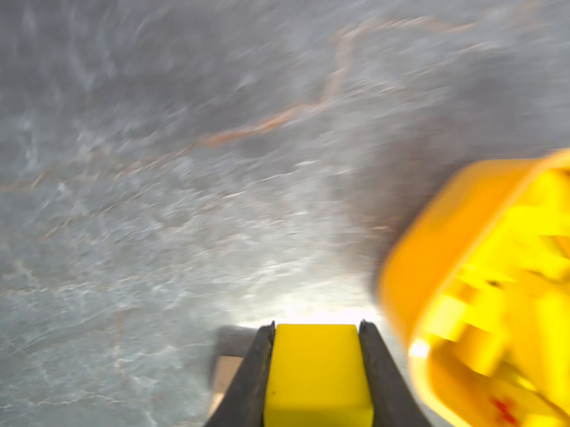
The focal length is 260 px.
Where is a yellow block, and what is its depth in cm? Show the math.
Position in the image: (318, 393)
Endpoints: (269, 375), (365, 375)
Apparent span = 365 - 269 = 96 px
Physical span: about 2.6 cm
Depth = focal length * physical span / apparent span = 260 * 2.6 / 96 = 7.0 cm
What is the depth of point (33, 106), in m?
0.128
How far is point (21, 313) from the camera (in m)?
0.143
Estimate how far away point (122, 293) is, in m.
0.154
